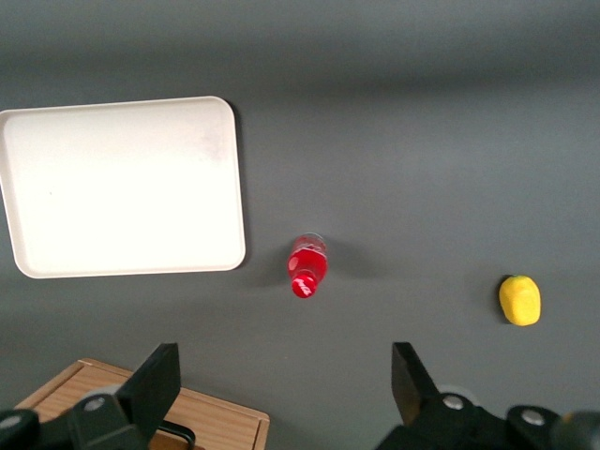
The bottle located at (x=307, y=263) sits 43.2cm from the camera.
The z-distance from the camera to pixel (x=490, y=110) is 53.3cm.
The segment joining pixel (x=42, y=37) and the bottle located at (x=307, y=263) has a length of 52.1cm.
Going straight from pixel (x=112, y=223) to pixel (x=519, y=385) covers 72.6cm.
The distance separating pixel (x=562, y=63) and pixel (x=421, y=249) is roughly 33.9cm.
